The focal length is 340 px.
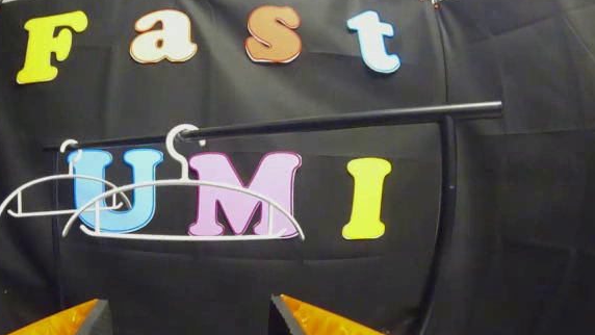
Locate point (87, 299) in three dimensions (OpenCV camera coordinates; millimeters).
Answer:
(-666, 532, 879)

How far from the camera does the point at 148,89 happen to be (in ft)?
3.182

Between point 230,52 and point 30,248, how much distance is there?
1.057 m

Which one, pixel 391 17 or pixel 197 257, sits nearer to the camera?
pixel 197 257

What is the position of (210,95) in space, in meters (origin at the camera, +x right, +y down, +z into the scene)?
(-0.272, -0.265, 1.016)

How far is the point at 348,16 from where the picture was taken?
1.167 meters

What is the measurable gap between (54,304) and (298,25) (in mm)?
1453

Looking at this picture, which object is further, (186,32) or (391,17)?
(391,17)

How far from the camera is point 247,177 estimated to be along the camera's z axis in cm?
100.9

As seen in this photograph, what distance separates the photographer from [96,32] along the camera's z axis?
928 millimetres

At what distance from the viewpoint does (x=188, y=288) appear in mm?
954

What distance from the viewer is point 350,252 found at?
3.469 feet

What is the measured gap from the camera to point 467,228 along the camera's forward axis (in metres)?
1.053

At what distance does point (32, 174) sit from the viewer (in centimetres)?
84.9

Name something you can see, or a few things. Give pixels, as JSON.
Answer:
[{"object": "hangers", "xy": [40, 182]}]

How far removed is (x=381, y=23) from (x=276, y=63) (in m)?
0.499

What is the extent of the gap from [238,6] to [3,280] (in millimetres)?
1482

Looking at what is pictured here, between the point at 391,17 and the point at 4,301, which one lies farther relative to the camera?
the point at 391,17
